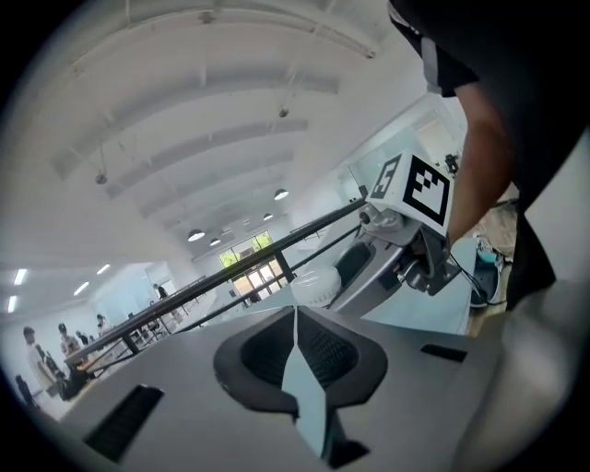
The scene depth at point (171, 233) is 4.56 m.
Weighing point (319, 353) against point (216, 196) for camera distance, the nearer is point (319, 353).
Looking through the camera, point (359, 132) is about 3.10 m away.
From the lens, point (348, 272) is about 0.18 m away.
The estimated depth of point (164, 233) from the camera is 4.10 m.
Measured from the camera, point (185, 199) is 3.70 m away.
